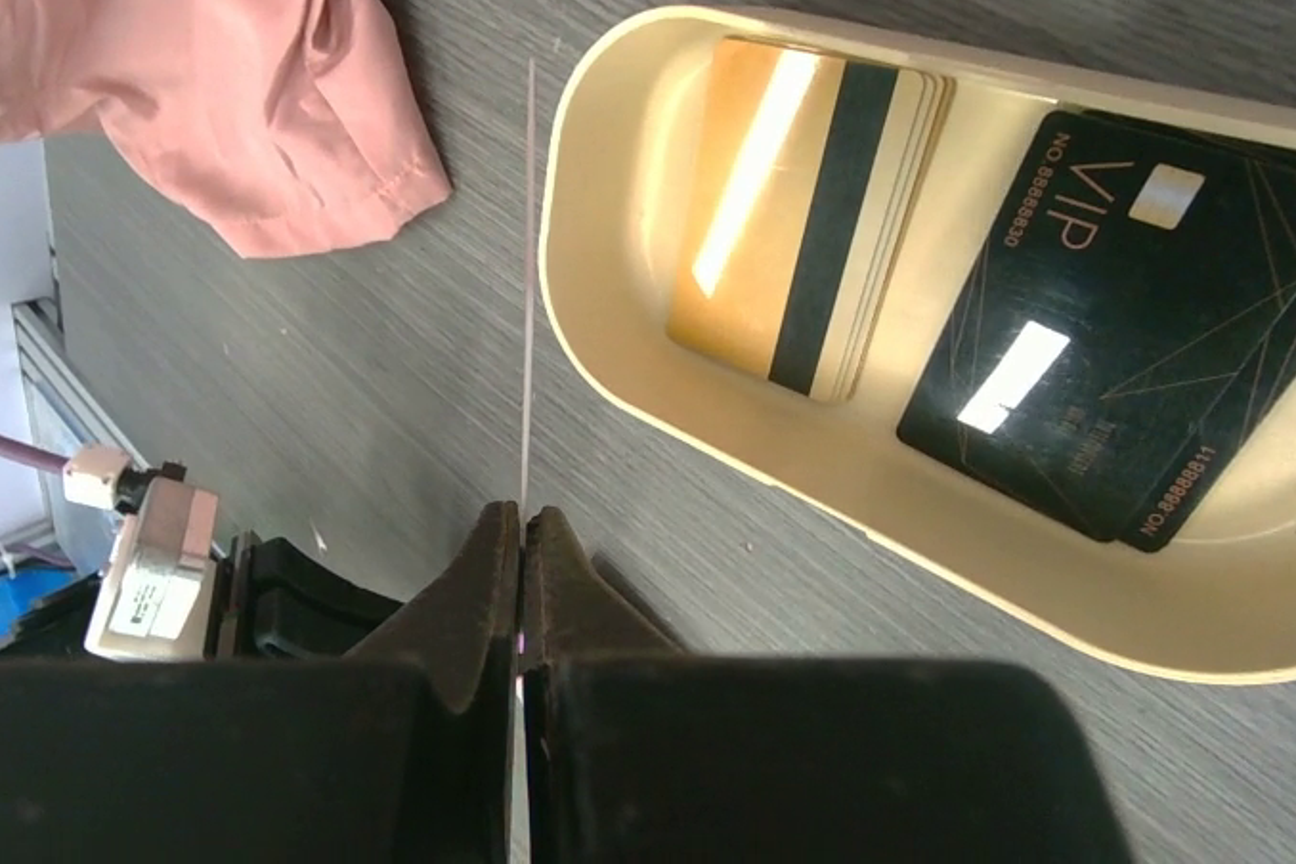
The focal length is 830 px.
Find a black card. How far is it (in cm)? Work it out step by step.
Pixel: (1163, 237)
Edge pixels: (1037, 508), (1209, 146)
Size in pixels = √((1209 - 1037)² + (508 - 146)²) = 401 px
True size ≈ 8.5 cm
Depth = focal length · true size / size in pixels = 830 · 8.5 / 401 = 17.6 cm
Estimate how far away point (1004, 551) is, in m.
0.190
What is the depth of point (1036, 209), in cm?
17.8
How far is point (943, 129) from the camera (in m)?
0.185
